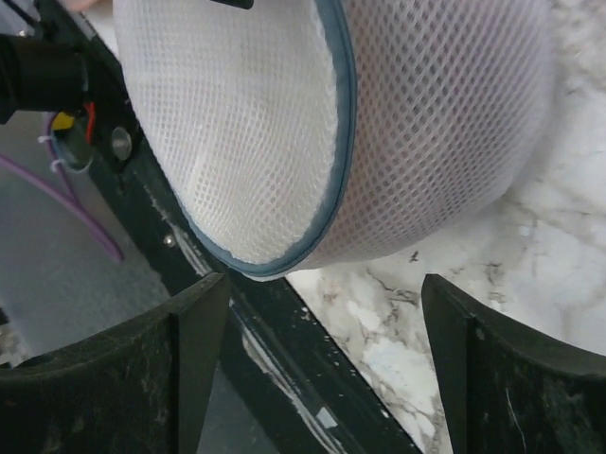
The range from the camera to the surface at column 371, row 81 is 12.8 cm.
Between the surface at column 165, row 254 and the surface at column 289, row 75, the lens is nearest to the surface at column 289, row 75.
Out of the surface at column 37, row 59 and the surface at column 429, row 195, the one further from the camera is the surface at column 37, row 59.
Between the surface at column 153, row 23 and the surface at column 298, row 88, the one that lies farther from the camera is the surface at column 153, row 23.
